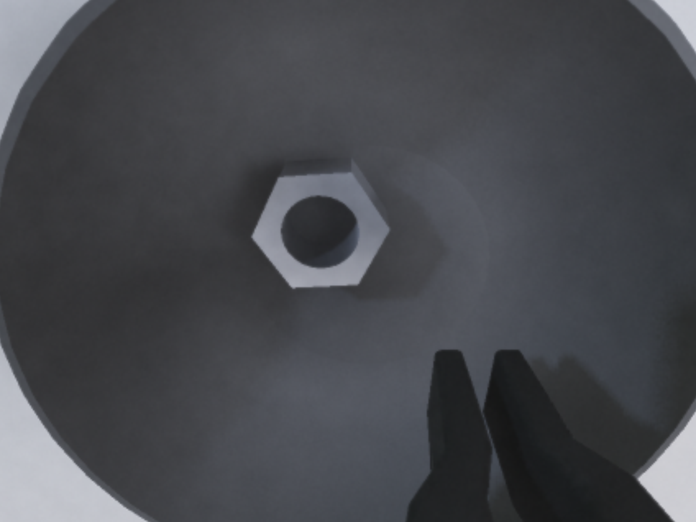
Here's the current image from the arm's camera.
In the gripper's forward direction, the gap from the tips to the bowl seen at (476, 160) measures 0.03 m.
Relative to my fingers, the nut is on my left.
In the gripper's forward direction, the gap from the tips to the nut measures 0.03 m.
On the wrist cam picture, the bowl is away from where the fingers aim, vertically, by 0.04 m up.
